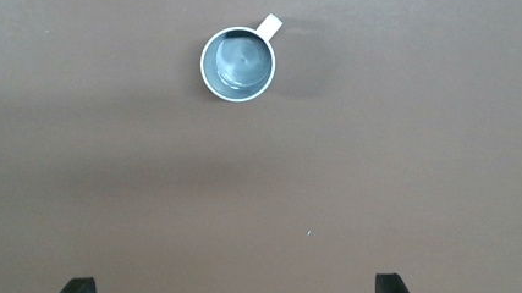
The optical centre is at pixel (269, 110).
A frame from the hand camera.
Assuming the axes x right, y down, z forward, what is the location of the cup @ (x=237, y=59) in millimeters relative to the camera?

[-41, -66, 609]

